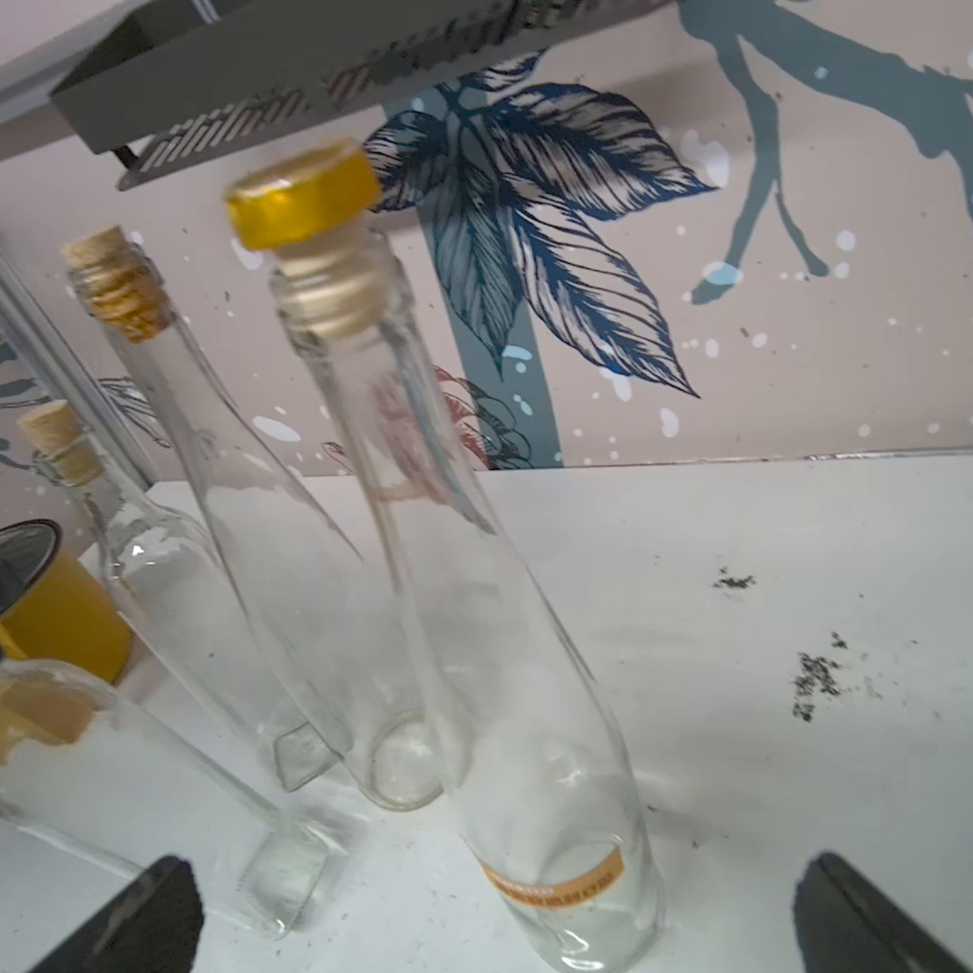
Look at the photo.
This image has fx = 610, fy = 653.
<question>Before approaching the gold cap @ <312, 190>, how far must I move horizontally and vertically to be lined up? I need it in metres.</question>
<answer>0.034 m to the left, 0.091 m up</answer>
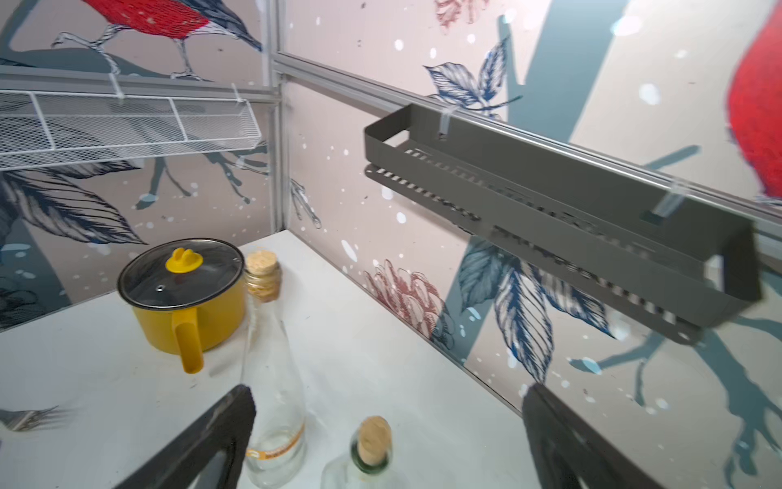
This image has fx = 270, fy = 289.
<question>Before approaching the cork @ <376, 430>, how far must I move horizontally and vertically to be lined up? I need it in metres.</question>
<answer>0.010 m to the left, 0.098 m down</answer>
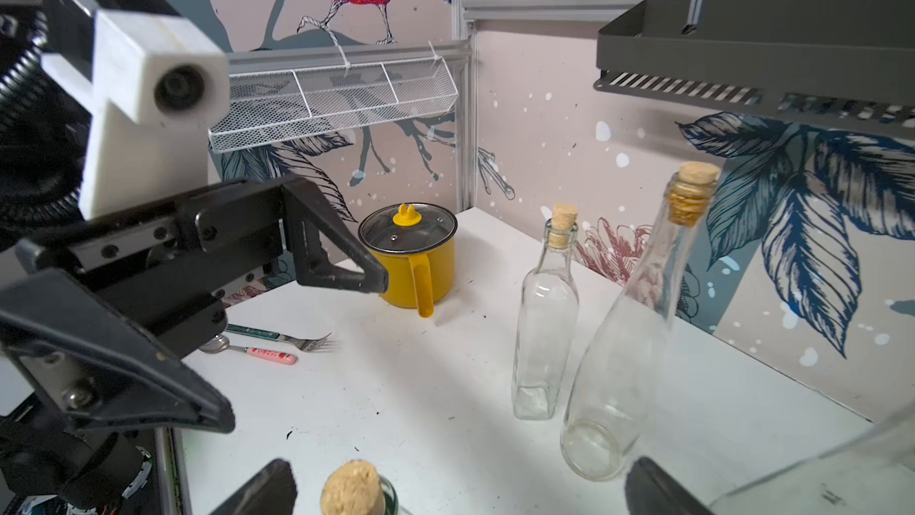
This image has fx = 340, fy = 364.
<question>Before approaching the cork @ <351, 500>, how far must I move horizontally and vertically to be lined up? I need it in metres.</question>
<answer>0.041 m to the left, 0.034 m down</answer>
